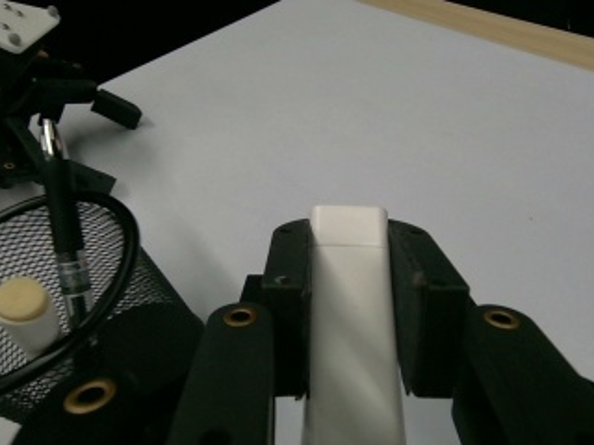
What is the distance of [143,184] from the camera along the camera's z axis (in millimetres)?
329

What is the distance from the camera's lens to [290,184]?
11.81 inches

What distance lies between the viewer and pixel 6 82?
0.950 feet

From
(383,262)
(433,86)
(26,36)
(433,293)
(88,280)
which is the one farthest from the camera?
(433,86)

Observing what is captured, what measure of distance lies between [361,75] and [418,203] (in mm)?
176

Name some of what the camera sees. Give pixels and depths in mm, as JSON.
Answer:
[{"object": "white bar-shaped marker", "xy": [351, 314], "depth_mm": 88}]

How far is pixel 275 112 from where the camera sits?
1.200ft

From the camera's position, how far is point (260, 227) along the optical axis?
277mm

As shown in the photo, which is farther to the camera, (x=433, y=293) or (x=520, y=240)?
(x=520, y=240)

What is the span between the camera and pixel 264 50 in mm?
451

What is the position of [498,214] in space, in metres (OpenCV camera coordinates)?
(0.128, -0.005, 0.252)

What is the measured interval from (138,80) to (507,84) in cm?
37.7

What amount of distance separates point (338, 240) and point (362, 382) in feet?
0.112

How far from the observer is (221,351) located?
0.202 feet

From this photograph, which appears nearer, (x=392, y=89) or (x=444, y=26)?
(x=392, y=89)

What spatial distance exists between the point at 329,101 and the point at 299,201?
0.126 metres

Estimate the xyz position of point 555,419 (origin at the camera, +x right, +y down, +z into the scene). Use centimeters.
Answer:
(3.1, 2.4, 4.7)

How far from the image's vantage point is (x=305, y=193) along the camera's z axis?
29.2cm
